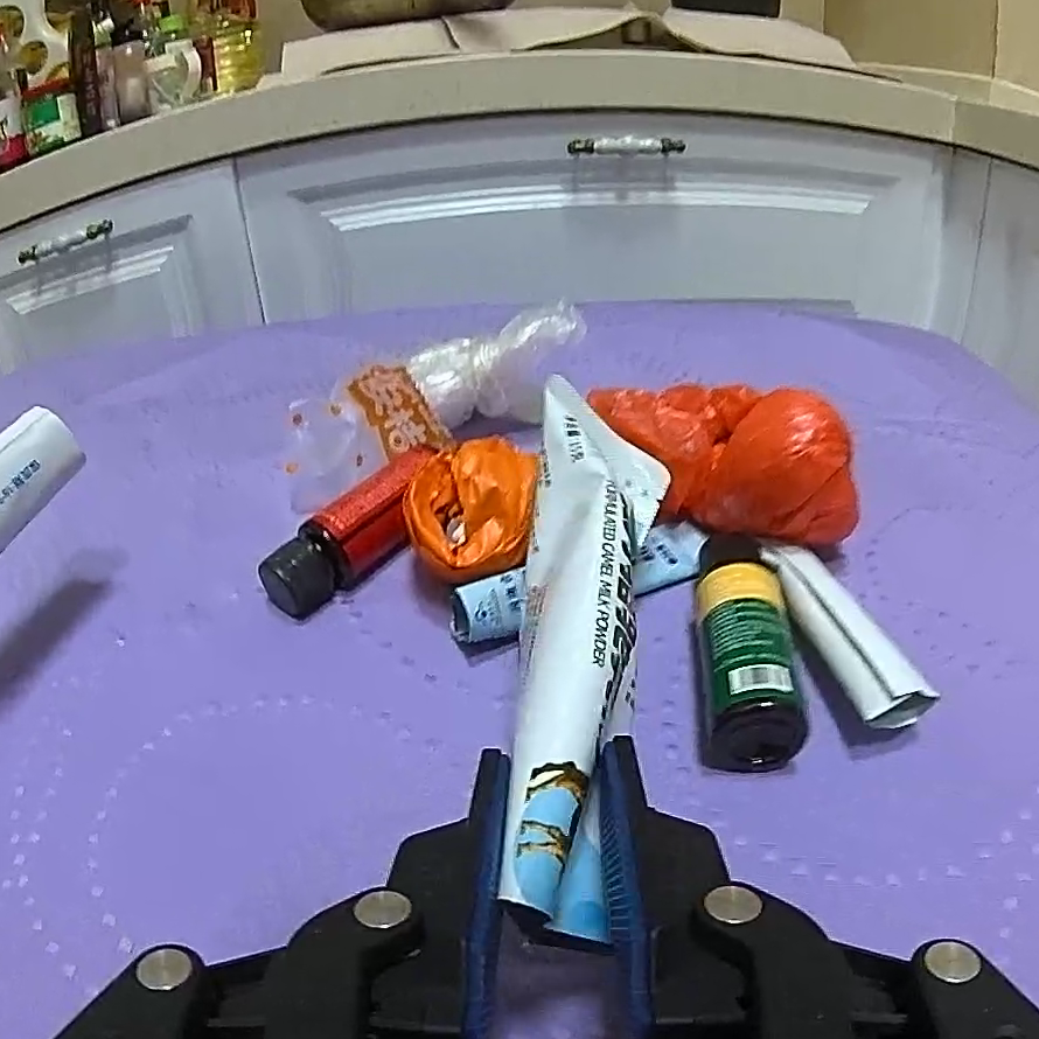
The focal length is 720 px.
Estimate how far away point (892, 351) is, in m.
0.353
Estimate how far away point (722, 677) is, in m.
0.160
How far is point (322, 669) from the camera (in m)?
0.192
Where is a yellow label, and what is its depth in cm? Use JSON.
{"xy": [741, 580], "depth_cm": 18.2}
